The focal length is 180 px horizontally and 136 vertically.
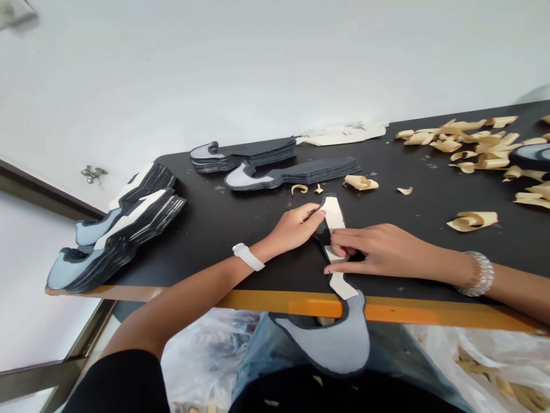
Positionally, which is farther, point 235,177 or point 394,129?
point 394,129

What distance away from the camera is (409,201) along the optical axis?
0.366 m

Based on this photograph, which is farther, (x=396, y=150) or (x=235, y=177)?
(x=396, y=150)

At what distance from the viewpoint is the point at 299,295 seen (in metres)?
0.256

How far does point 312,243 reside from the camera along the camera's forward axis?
1.014ft

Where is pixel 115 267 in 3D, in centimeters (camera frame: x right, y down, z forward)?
(-30.4, 15.3, 30.7)

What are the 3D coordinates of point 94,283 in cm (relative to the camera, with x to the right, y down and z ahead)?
(-32.6, 18.4, 28.4)

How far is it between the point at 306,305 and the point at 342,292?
0.052 m

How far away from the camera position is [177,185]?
51.5 centimetres

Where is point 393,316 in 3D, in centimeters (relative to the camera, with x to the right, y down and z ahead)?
(13.5, 17.0, 23.7)

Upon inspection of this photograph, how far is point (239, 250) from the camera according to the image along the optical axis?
0.248 metres

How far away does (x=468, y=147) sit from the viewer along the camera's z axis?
0.481m

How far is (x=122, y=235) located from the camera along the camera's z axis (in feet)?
1.035

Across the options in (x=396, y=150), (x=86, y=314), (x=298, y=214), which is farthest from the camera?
(x=86, y=314)

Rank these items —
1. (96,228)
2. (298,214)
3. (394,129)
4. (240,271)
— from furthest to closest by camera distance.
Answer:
(394,129) > (96,228) > (298,214) > (240,271)

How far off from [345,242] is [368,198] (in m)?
0.166

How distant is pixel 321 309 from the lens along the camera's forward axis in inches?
9.58

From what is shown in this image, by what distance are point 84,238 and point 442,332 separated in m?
1.084

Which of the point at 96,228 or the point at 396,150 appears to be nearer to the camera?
the point at 96,228

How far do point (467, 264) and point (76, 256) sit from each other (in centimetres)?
60.2

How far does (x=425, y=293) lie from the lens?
0.831 ft

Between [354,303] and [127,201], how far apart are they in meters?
0.471

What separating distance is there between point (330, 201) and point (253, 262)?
0.181m
